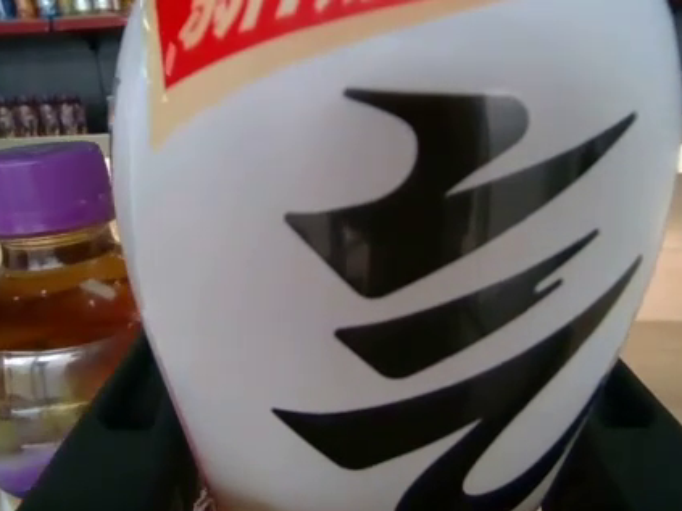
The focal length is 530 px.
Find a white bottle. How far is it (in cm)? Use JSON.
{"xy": [394, 158], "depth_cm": 4.9}
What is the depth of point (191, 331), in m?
0.06
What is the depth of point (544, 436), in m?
0.07
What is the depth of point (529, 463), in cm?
7.0
